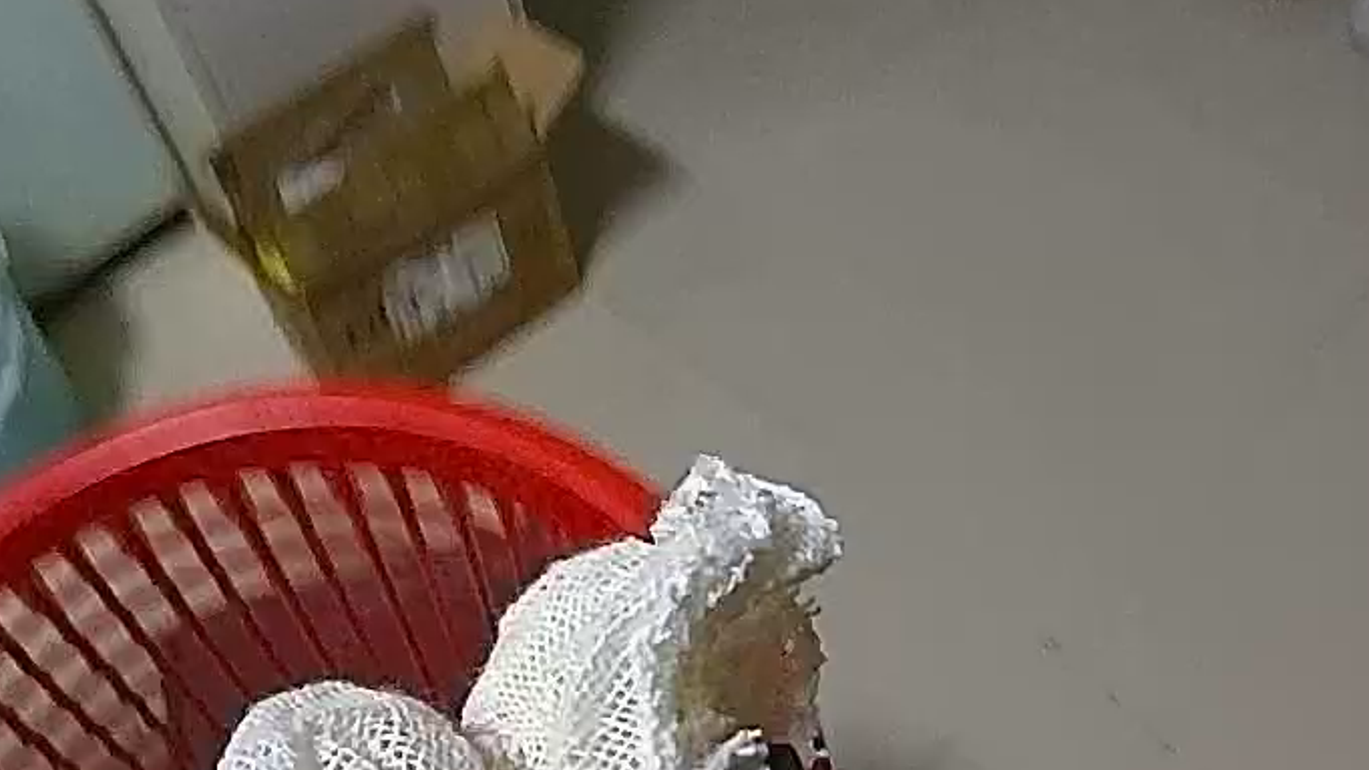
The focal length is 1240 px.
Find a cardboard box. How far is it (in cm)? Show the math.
Position in the image: (397, 220)
Edges: (270, 302), (568, 104)
Apparent size = √((568 - 270)² + (302 - 104)²) = 358 px
True size ≈ 30.8 cm
Distance from the camera = focal length · true size / apparent size = 1240 · 30.8 / 358 = 106.7 cm
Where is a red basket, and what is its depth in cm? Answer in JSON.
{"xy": [63, 674], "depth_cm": 26.1}
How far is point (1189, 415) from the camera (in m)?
0.935
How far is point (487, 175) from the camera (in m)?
1.037
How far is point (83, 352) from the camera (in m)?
1.316
